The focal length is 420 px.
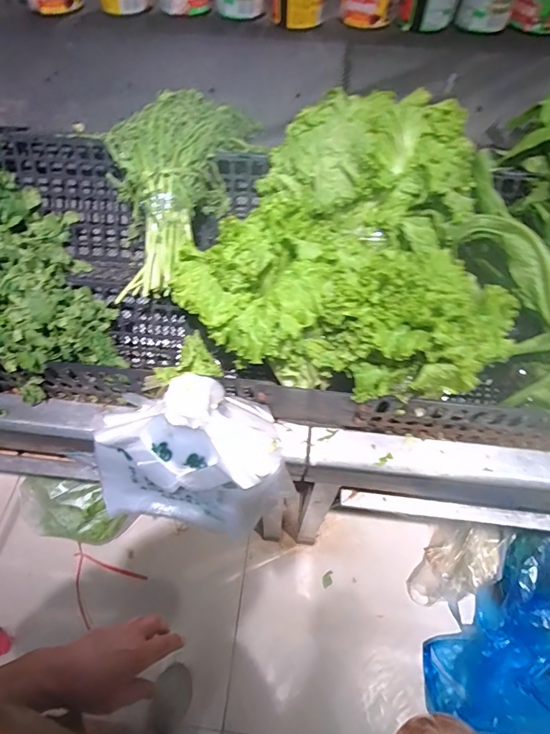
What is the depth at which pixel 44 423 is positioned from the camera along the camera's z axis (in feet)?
2.226

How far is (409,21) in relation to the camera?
78.0 cm

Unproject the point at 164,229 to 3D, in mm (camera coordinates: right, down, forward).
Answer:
(-156, -194, 595)

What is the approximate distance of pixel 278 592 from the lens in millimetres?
1327

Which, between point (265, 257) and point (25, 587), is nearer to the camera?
point (265, 257)

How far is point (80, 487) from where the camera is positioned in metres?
1.279

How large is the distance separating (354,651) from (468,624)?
1.140 feet

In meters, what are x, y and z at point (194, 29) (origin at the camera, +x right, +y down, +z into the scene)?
(-0.155, -0.650, 0.810)

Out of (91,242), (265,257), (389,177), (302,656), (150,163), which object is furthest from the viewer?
(302,656)

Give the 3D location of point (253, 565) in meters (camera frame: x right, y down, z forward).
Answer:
(-0.070, 0.637, 1.351)

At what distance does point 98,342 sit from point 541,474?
701 mm

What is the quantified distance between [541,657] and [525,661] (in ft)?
0.137

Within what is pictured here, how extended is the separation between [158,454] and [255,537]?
0.859 metres

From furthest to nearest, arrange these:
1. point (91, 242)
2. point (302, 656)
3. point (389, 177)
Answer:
point (302, 656)
point (91, 242)
point (389, 177)

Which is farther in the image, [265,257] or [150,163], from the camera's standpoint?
[150,163]

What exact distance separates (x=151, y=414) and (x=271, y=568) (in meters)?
0.958

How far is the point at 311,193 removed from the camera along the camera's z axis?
21.08 inches

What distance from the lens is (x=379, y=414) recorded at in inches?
24.13

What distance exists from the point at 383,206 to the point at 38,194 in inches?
22.13

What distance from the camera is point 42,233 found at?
700 mm

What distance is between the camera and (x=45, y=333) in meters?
0.588

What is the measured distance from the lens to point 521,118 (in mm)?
666

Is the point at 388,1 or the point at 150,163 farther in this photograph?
the point at 388,1
